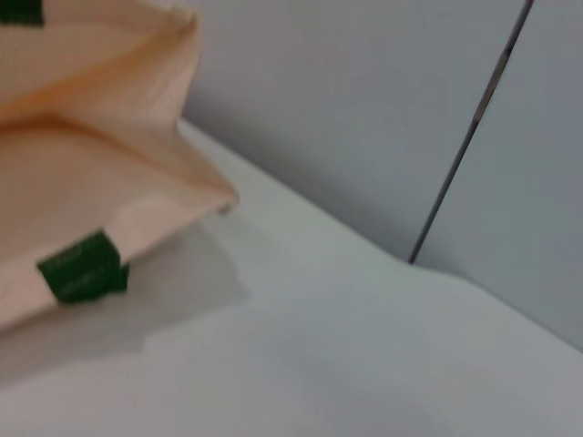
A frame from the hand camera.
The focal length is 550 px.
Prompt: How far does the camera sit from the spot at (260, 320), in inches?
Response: 13.8 inches

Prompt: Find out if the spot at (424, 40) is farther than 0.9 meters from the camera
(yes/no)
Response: no

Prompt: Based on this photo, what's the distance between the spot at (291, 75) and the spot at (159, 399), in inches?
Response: 10.4 inches

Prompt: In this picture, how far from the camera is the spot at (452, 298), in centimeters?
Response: 39.8 centimeters

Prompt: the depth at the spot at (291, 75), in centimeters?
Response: 44.1 centimeters

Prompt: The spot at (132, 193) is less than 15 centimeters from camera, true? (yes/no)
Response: no

